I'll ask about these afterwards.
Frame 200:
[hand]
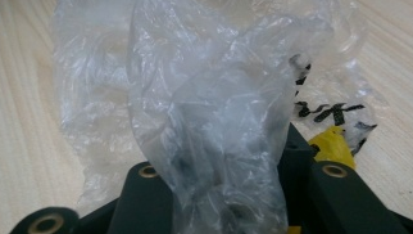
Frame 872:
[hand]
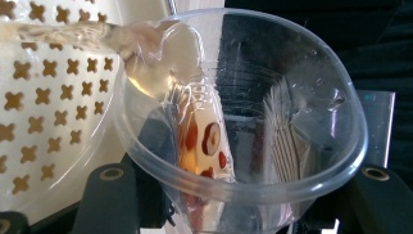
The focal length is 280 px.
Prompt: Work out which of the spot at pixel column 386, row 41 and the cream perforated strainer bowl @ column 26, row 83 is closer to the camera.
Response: cream perforated strainer bowl @ column 26, row 83

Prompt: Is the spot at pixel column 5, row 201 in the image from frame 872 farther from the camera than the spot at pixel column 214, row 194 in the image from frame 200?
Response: yes

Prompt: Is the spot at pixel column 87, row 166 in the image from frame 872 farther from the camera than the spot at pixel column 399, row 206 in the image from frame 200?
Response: yes

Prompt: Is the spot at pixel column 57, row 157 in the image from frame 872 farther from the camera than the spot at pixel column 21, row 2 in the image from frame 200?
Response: no

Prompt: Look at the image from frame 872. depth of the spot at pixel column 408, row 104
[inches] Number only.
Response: 82.7

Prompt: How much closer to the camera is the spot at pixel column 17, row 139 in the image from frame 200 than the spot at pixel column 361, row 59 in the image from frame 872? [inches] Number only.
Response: 78.1

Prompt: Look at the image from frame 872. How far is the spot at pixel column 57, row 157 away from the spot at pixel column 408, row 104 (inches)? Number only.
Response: 99.9

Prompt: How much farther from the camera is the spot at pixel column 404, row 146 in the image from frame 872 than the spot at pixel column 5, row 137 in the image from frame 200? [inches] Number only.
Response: 81.4

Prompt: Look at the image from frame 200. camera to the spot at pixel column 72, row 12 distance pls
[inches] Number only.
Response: 5.2

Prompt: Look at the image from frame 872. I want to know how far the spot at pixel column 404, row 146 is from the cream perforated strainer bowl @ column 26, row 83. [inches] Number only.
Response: 104.0

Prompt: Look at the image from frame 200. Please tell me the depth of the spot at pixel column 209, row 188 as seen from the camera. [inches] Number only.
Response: 2.9

